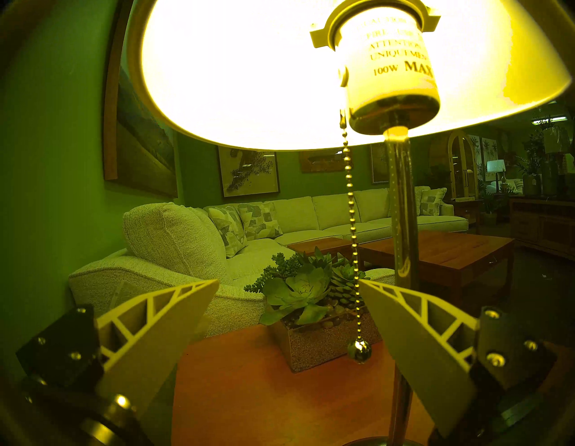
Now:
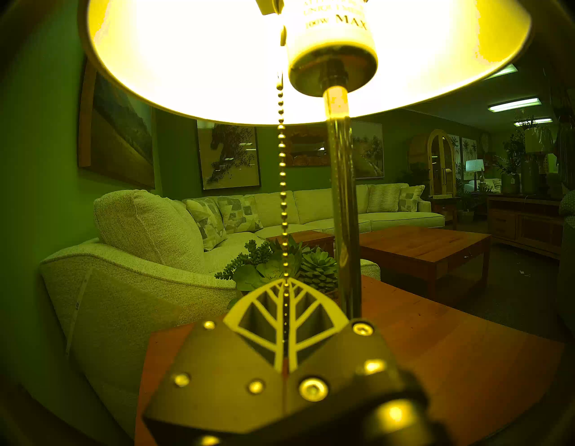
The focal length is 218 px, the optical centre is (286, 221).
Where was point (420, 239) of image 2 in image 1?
[444, 245]
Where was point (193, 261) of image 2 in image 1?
[220, 272]
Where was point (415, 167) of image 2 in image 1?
[436, 169]
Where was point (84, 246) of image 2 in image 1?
[114, 259]
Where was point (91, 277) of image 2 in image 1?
[122, 290]
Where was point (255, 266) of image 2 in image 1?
[283, 279]
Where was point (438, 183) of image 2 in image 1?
[459, 185]
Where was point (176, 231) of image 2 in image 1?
[203, 242]
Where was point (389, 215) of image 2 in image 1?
hidden
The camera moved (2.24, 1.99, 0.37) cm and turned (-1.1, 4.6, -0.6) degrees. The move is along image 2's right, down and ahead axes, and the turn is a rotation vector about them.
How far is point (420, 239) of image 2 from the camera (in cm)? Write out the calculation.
Same point in image 1: (444, 245)
Lens distortion: too large to triangulate
Estimated depth ~ 157.4 cm
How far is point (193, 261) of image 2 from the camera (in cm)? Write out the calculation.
Same point in image 1: (220, 272)
Lens distortion: small
Without the rotation = (220, 272) rotated by (1.1, -4.6, 0.6) degrees = (200, 268)
Shift in x = 200 - 193 = 7 px, too small to triangulate
Estimated depth ~ 65.3 cm
